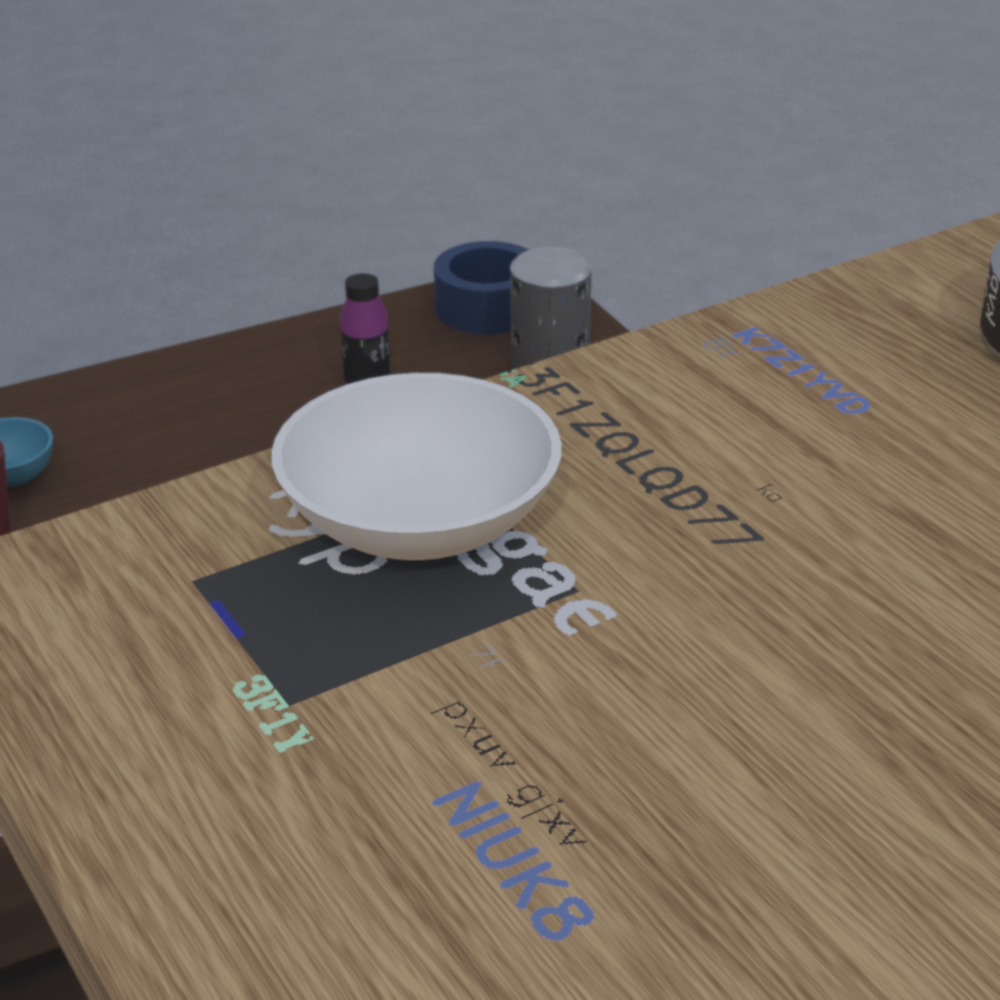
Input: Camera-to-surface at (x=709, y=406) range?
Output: 62.3 centimeters.
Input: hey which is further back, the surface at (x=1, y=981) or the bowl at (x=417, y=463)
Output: The surface at (x=1, y=981).
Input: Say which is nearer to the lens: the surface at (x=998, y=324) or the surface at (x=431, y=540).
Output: The surface at (x=431, y=540).
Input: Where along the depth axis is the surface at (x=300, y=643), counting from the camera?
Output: 51.8 centimeters.
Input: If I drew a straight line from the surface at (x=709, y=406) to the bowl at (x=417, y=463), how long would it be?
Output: 10.9 centimeters.
